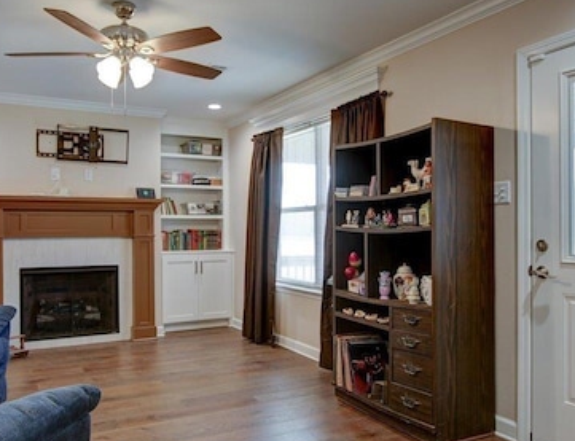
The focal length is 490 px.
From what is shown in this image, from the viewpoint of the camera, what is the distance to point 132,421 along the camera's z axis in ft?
9.58

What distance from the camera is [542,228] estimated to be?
2695 mm

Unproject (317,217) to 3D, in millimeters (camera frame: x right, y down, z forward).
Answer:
(263, -22, 4547)

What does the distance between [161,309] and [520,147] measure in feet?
13.1

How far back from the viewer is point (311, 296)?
4506mm

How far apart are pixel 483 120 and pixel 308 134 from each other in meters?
2.01

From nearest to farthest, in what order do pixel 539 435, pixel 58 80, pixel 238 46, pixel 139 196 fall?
1. pixel 539 435
2. pixel 238 46
3. pixel 58 80
4. pixel 139 196

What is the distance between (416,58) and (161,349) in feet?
11.2

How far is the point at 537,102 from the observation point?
2729mm

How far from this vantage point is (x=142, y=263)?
17.2 feet

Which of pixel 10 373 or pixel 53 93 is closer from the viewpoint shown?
pixel 10 373

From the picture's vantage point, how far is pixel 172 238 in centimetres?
569

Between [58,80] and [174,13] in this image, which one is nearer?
[174,13]

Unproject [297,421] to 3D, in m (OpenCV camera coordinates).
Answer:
(0.05, 1.22, 2.97)

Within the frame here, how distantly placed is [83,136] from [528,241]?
170 inches

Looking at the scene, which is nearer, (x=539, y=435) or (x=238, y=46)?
(x=539, y=435)

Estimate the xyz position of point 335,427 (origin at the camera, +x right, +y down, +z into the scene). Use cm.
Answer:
(27, 122, 289)

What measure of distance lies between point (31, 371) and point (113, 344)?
3.61 ft

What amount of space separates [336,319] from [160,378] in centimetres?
147

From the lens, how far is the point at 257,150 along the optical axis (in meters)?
5.21

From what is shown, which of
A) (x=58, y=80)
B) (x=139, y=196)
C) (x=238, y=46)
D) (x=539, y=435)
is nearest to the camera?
(x=539, y=435)

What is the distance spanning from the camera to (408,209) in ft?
9.91

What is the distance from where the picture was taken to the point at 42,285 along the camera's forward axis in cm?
486
